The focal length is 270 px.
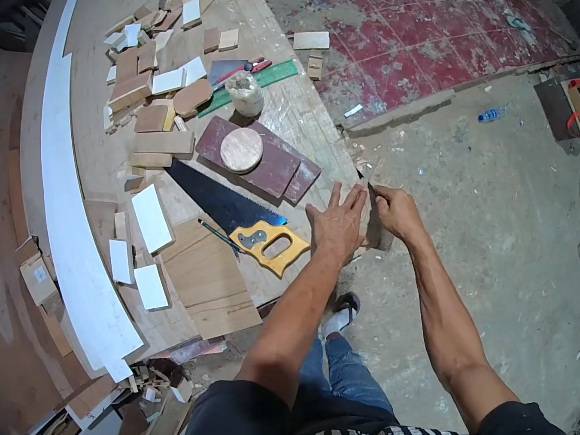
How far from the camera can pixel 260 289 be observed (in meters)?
0.579

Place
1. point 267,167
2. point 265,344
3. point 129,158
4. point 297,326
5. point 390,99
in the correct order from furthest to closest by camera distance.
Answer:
point 390,99, point 129,158, point 267,167, point 297,326, point 265,344

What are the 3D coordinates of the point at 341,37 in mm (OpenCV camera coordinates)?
(216, -950, 1138)

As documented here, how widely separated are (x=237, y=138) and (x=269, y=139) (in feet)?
0.228

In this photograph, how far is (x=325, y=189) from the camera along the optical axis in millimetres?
567

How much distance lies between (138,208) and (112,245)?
128mm

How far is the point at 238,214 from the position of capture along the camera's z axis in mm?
573

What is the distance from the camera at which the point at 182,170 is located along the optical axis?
0.589 meters

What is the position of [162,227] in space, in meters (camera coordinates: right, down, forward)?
(-0.302, 0.020, 0.567)

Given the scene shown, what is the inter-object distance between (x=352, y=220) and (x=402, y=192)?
108mm

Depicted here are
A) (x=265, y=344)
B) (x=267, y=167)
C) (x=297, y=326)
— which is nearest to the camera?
(x=265, y=344)

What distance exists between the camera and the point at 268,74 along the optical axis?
22.47 inches

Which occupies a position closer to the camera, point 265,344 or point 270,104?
point 265,344

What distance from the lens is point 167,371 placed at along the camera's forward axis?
1328 mm

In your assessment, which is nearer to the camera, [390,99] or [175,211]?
[175,211]

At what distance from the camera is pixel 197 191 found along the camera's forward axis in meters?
0.586

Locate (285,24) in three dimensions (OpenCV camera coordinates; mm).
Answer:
(-86, -1049, 1171)

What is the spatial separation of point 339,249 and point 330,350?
0.739 metres

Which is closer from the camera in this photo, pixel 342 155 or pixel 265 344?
pixel 265 344

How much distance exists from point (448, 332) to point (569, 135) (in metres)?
1.968

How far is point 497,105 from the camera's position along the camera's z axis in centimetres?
116.4

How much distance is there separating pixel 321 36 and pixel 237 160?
1.035 metres

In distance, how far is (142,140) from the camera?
1.900 ft
